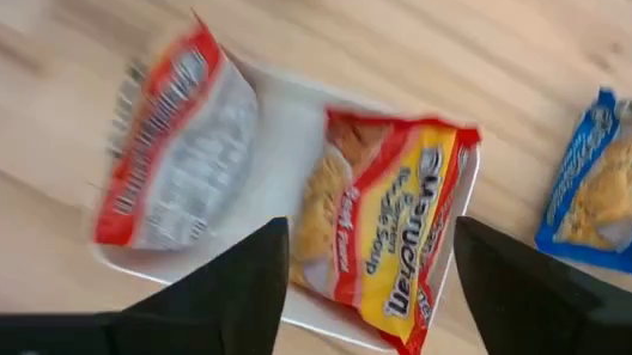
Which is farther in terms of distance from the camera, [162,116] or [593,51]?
[593,51]

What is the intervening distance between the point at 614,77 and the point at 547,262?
337mm

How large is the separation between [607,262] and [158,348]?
0.340 m

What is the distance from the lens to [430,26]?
31.1 centimetres

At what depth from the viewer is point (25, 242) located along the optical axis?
29.2 cm

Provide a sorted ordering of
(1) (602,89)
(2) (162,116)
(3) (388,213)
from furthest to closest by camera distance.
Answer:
(1) (602,89) > (3) (388,213) > (2) (162,116)

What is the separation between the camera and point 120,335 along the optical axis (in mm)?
37

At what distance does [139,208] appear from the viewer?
199 mm

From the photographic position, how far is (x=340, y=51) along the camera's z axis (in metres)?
0.307

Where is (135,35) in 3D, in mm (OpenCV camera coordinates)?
(-137, -110, 301)

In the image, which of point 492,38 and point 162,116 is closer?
point 162,116

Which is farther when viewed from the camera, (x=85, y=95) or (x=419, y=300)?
(x=85, y=95)

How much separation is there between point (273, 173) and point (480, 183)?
0.542 feet

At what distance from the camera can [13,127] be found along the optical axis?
295mm

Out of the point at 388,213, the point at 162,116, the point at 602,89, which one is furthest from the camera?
the point at 602,89

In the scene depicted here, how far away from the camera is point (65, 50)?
29.9 centimetres

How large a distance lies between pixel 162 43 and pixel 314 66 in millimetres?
118

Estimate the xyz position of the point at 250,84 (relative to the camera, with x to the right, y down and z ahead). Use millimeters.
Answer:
(-50, -73, 303)

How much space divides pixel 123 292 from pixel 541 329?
0.293 m

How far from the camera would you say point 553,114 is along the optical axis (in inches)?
12.25

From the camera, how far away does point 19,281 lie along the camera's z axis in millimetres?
290

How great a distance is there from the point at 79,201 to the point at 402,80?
261 mm

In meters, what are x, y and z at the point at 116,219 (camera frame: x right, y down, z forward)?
(-0.097, 0.020, 0.196)
